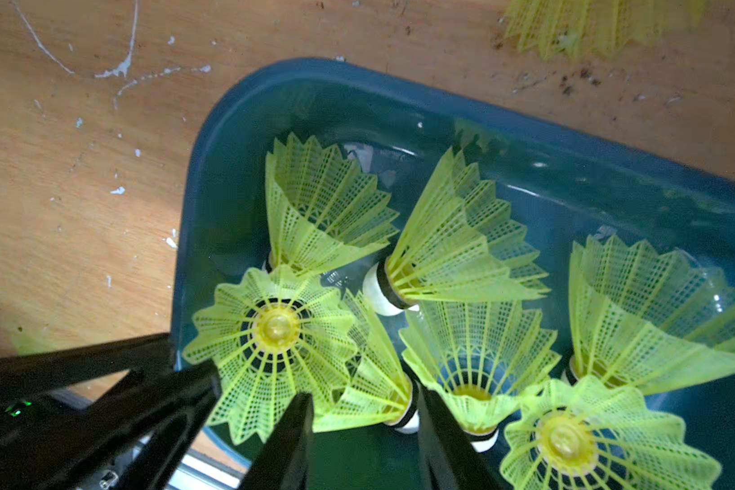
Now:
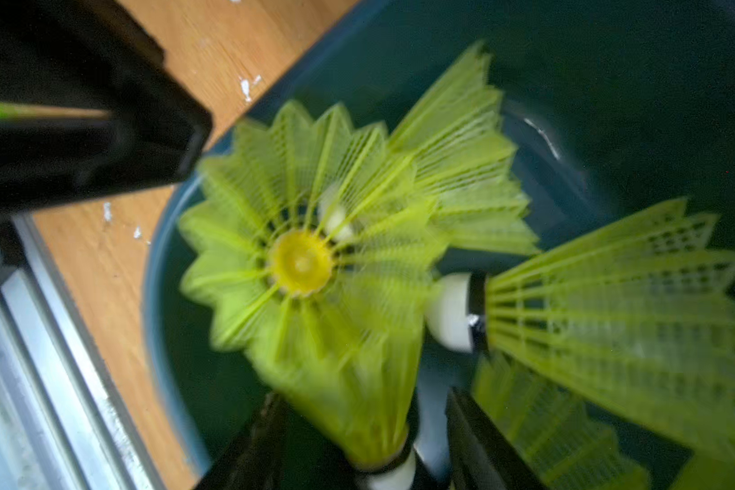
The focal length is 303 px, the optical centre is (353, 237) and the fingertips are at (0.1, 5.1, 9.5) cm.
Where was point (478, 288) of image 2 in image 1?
[382, 274]
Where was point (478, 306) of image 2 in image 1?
[386, 286]
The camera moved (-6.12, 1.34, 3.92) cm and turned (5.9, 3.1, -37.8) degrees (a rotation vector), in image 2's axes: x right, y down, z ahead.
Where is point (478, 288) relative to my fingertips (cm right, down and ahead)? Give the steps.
Match in image 1: (382, 274)
Lens distortion: small
Without the rotation = (382, 274) rotated by (-5.9, -3.1, 37.8) degrees = (328, 309)
Disparity in x = 328 - 478 = -150 px
Pixels from centre = 328 - 353 = -25 px
Depth = (focal length · move right - pixels from centre · move ahead) / disparity = (303 · (-6.12) - (-25) · 3.92) / (-150) = (-1854.36 - (-98)) / (-150) = -1756.36 / (-150) = 11.7 cm
Right of the camera ≈ 4.8 cm
Down from the camera ≈ 1.8 cm
From the fingertips = (right, down, depth) - fingertips = (4.8, 1.8, 11.7) - (0.1, 5.1, 9.5) = (4.7, -3.3, 2.2) cm
Would the fingertips close on that exact spot? no
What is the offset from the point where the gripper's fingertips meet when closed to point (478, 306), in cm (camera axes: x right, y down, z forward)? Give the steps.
Match in image 1: (386, 286)
Lens distortion: small
Without the rotation = (386, 286) rotated by (-5.9, -3.1, 37.8) degrees = (323, 321)
Disparity in x = 323 - 478 = -155 px
Pixels from centre = 323 - 353 = -30 px
Depth = (focal length · move right - pixels from centre · move ahead) / disparity = (303 · (-6.12) - (-30) · 3.92) / (-155) = (-1854.36 - (-117.6)) / (-155) = -1736.76 / (-155) = 11.2 cm
Right of the camera ≈ 4.6 cm
Down from the camera ≈ 2.4 cm
From the fingertips = (right, down, depth) - fingertips = (4.6, 2.4, 11.2) - (0.1, 5.1, 9.5) = (4.5, -2.7, 1.7) cm
Would the fingertips close on that exact spot? no
